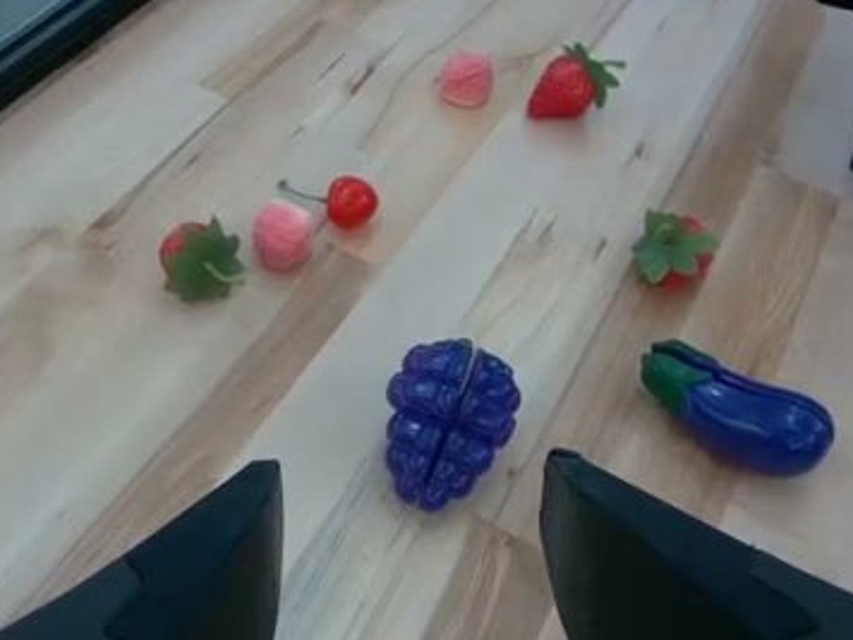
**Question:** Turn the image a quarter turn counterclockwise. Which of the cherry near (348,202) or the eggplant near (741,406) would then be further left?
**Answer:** the cherry

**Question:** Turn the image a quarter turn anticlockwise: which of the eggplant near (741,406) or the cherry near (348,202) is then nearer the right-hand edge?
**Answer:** the eggplant

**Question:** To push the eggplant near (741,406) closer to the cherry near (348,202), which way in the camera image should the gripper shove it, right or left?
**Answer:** left

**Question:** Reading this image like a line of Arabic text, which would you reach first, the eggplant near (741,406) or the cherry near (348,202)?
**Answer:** the eggplant

